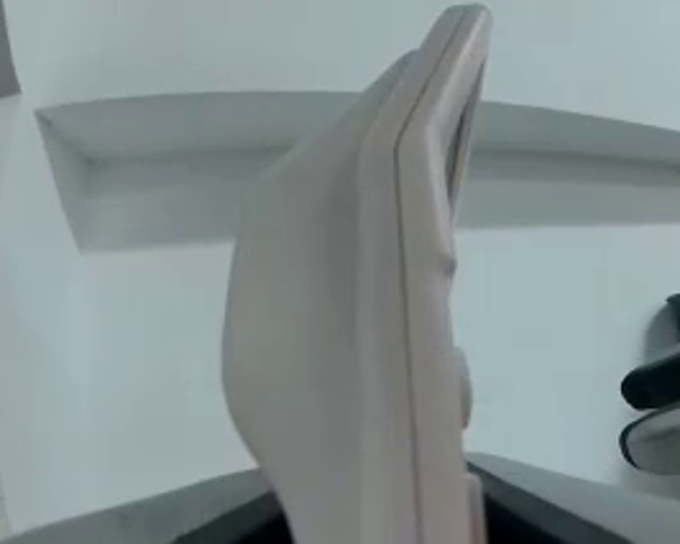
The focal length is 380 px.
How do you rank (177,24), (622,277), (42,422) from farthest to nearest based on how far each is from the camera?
1. (622,277)
2. (177,24)
3. (42,422)

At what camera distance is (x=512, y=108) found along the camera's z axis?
522mm

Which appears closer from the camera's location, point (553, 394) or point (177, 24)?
point (177, 24)

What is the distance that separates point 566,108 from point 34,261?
0.78 metres

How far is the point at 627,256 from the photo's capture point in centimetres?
67.3

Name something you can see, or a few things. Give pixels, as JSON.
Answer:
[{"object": "calculator", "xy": [384, 353]}]

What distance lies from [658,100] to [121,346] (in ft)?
3.39

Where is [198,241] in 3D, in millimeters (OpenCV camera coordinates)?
(-215, -46, 574)

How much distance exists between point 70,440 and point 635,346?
0.98 meters

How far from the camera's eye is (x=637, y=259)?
2.219 ft

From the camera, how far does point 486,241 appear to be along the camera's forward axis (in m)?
0.64

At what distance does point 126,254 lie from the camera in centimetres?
55.6

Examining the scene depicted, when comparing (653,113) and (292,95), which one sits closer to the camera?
(292,95)

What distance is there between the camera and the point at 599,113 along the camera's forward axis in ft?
1.74

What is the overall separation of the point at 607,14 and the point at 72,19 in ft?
3.15

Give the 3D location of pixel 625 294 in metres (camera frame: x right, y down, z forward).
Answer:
(0.576, 0.050, 0.658)

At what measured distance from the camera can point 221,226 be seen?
1.910 ft

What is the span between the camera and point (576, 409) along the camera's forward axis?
605 millimetres
